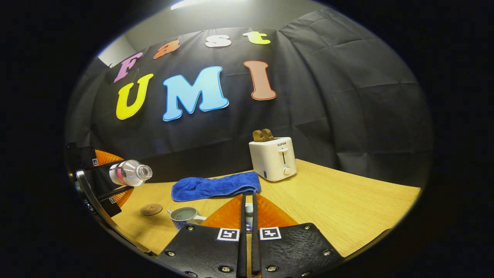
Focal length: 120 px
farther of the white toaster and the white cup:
white toaster
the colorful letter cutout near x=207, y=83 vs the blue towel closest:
blue towel
